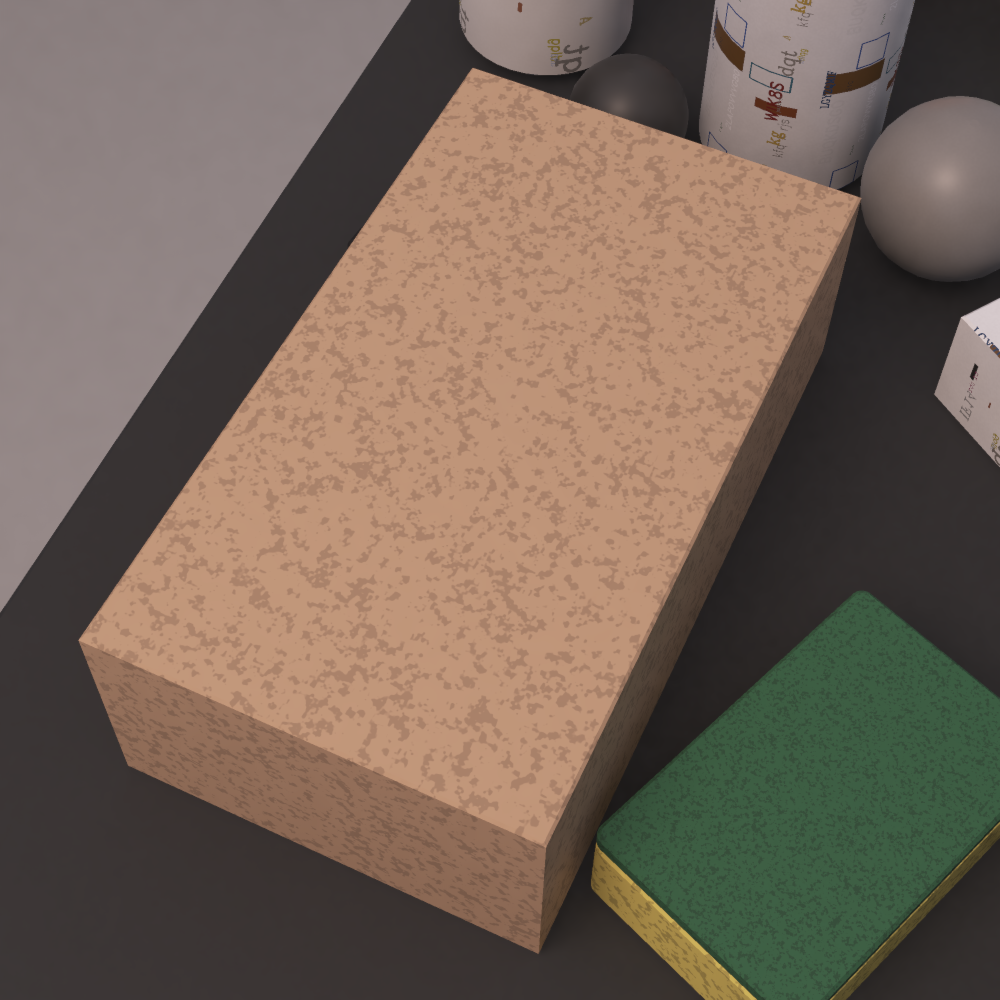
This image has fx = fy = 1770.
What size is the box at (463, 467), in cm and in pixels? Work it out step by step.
True size ≈ 22.2 cm
Endpoints: (289, 839), (627, 120)
Size in pixels = √((627 - 289)² + (839 - 120)²) = 794 px
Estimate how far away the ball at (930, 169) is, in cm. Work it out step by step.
True size ≈ 5.4 cm
Endpoints: (930, 101), (930, 279)
Size in pixels = 279 - 101 = 178 px
Depth = focal length · true size / size in pixels = 1770 · 5.4 / 178 = 53.7 cm
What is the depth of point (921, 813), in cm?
42.9
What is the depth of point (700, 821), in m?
0.428
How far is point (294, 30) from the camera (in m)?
1.887
